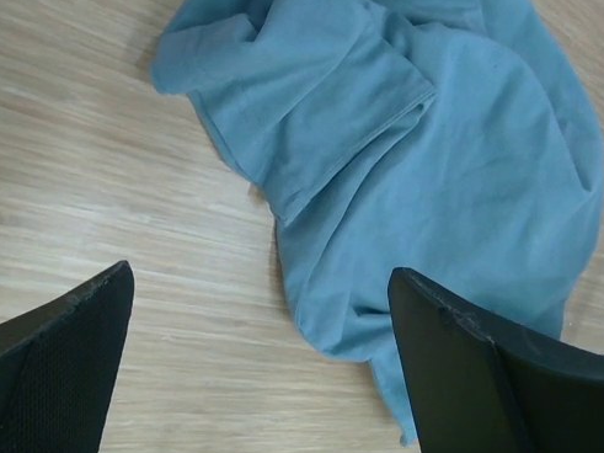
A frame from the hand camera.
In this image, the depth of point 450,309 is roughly 107 millimeters.
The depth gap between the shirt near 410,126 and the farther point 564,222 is 51 millimeters.
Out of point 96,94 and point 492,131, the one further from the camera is point 492,131.
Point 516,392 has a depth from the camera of 78 millimeters.
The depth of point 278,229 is 309 millimeters.
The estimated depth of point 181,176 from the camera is 274 millimeters.
